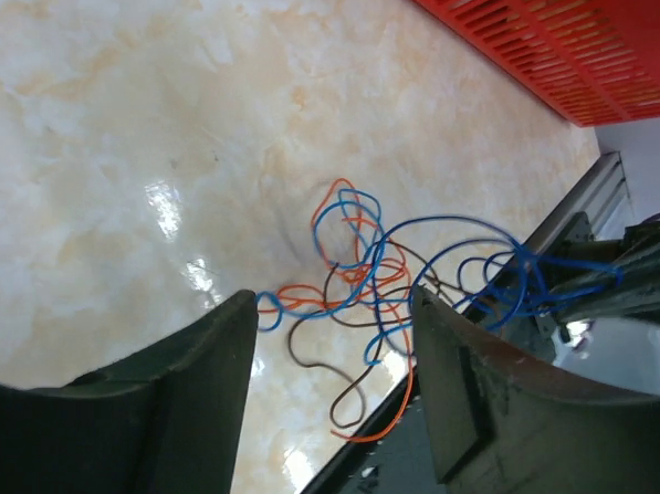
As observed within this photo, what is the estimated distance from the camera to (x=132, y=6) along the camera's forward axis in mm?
206

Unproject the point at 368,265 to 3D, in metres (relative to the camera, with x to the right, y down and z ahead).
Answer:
(0.027, 0.013, 0.299)

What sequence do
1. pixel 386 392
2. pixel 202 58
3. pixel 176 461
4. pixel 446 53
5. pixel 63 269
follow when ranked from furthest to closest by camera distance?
pixel 446 53 > pixel 386 392 > pixel 202 58 > pixel 63 269 > pixel 176 461

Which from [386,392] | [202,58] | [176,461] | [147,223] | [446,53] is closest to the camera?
[176,461]

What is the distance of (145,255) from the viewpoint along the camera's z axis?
203mm

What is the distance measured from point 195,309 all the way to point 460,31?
0.331 m

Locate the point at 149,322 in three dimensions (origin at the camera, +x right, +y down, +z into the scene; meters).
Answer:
(-0.085, 0.035, 0.202)

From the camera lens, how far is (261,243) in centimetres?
24.5

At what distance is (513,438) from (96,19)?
23.1 cm

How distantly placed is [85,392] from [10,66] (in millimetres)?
173

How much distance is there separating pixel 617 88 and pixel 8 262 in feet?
1.751

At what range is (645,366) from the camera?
68.2cm

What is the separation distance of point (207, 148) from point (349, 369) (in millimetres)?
162

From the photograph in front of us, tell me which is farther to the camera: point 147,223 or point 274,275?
point 274,275

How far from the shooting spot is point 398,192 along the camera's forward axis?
32.6 cm

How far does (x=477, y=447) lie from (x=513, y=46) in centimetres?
40.7

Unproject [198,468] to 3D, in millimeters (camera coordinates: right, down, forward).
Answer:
(-26, 44, 86)

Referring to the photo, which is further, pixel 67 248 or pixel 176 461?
pixel 67 248

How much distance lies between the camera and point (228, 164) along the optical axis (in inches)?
9.23

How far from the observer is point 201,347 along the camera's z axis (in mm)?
92

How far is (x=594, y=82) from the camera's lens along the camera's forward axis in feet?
1.418

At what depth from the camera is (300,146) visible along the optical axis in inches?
10.54

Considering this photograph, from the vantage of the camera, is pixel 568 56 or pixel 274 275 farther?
pixel 568 56
